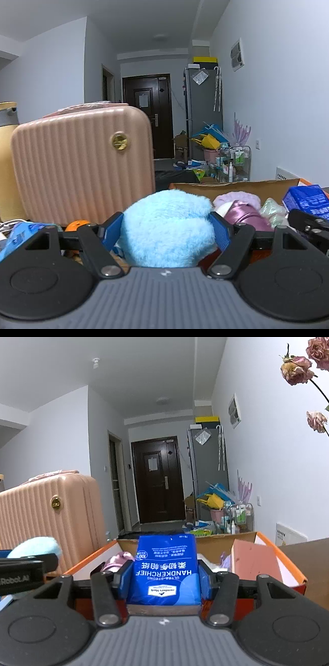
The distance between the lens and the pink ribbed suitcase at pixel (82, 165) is 12.2in.
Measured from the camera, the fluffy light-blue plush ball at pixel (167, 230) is 4.7in away.
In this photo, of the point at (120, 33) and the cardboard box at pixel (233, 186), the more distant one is the point at (120, 33).
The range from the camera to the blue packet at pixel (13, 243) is 7.7in.
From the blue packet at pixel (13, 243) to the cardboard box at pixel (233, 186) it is 17.0in.
